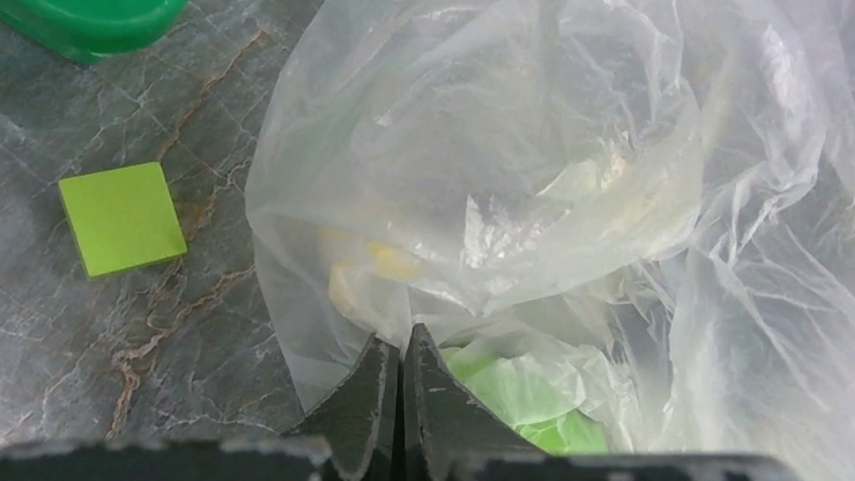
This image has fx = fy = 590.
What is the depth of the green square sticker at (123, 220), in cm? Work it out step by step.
Real size ≈ 2.5 cm
Edge pixels: (110, 170), (135, 266)
Size in the image = √((135 - 110)² + (266 - 170)²) = 99 px
Distance = focal length × real size / size in the image = 590 × 2.5 / 99 = 14.9 cm
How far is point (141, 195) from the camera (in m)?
0.15
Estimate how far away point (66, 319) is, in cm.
16.0
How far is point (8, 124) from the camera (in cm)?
15.6
